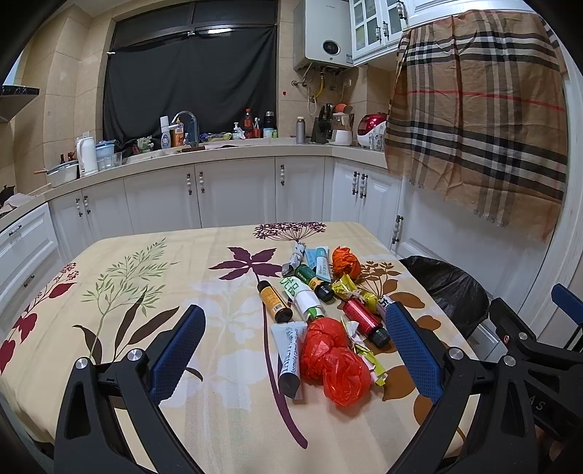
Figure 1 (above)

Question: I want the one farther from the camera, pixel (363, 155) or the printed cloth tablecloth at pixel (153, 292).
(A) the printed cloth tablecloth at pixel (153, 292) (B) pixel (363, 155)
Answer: (B) pixel (363, 155)

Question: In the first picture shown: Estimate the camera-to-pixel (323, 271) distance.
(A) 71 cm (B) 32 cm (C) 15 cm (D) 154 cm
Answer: (B) 32 cm

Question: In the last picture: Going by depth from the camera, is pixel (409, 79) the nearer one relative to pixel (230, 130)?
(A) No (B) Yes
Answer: (B) Yes

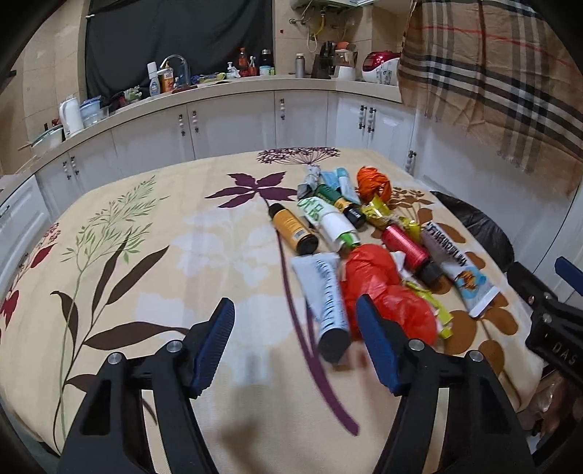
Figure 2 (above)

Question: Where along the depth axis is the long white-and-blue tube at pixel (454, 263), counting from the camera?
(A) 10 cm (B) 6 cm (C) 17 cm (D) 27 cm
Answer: (C) 17 cm

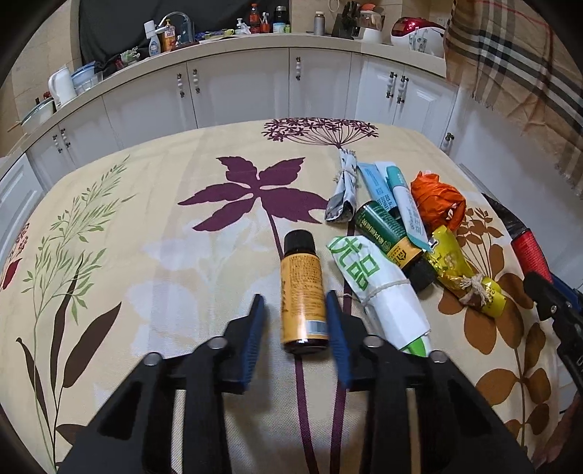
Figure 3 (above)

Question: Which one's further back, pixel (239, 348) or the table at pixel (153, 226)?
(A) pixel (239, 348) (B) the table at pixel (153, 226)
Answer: (B) the table at pixel (153, 226)

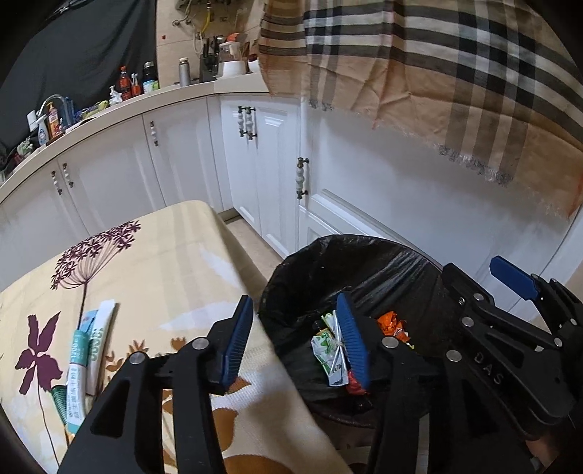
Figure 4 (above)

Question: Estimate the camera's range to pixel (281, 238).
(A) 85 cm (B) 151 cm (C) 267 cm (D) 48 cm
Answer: (A) 85 cm

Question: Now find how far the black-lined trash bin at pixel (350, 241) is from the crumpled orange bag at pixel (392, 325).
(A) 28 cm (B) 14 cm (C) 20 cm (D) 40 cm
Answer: (B) 14 cm

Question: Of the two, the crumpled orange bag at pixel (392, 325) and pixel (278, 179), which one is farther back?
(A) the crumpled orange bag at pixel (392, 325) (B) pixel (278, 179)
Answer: (B) pixel (278, 179)

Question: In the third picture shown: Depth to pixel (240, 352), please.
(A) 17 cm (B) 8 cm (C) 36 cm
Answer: (B) 8 cm

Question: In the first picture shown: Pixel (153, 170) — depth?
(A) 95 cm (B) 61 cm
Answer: (A) 95 cm

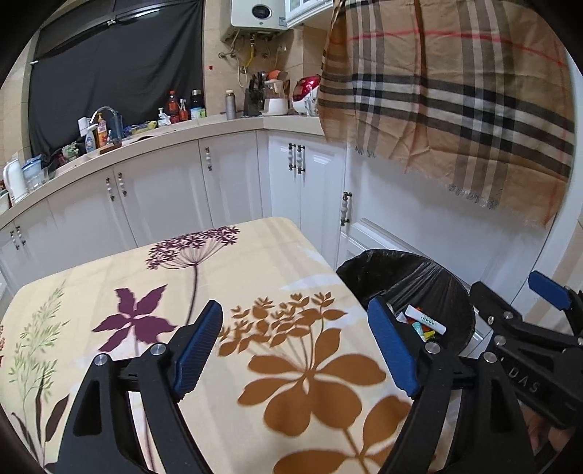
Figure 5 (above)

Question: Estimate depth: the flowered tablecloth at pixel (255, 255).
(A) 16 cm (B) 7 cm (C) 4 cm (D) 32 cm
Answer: (D) 32 cm

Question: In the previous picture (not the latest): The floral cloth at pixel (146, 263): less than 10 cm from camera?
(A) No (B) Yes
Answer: (A) No

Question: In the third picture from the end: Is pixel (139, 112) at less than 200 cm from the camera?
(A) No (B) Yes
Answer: (B) Yes

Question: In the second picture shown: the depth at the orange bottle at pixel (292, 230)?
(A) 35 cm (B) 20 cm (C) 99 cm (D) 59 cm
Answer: (B) 20 cm

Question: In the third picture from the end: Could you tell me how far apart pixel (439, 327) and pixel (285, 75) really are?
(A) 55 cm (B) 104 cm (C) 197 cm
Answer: (B) 104 cm

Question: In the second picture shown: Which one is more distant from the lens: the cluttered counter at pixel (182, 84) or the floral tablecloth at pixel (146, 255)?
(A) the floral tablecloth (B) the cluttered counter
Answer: (B) the cluttered counter

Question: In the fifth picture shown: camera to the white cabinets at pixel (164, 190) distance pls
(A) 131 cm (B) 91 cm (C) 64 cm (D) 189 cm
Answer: (B) 91 cm

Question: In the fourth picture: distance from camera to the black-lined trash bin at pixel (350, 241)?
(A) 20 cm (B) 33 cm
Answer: (B) 33 cm

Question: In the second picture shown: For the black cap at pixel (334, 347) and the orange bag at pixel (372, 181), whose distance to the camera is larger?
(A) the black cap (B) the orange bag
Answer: (B) the orange bag

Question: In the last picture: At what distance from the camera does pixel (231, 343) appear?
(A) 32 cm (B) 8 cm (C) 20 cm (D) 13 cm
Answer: (C) 20 cm

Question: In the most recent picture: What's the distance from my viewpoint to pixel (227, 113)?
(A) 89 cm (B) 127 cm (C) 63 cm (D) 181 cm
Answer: (B) 127 cm

